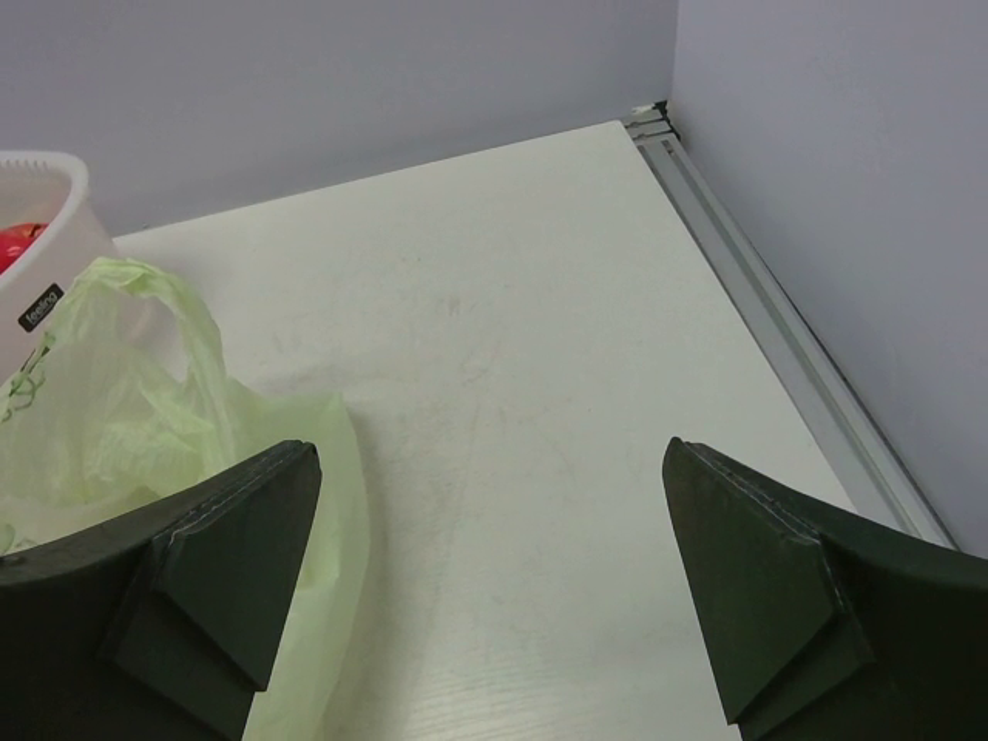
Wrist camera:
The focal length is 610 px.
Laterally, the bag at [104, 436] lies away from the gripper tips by 24.3 centimeters left.
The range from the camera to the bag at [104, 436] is 38.2 centimeters.
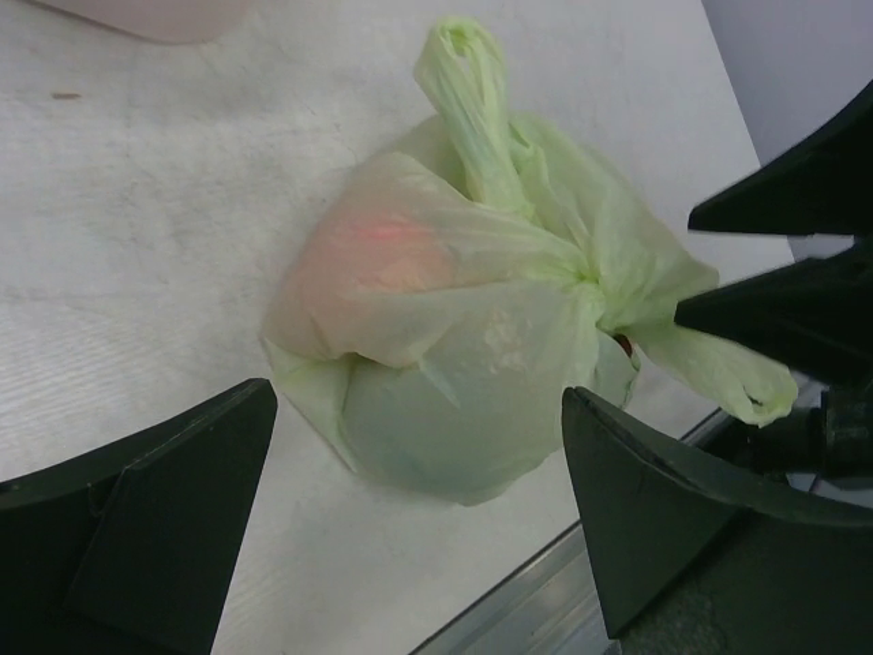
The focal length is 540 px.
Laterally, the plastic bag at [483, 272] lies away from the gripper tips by 2.6 centimeters right.
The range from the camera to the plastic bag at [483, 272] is 24.9 centimeters.
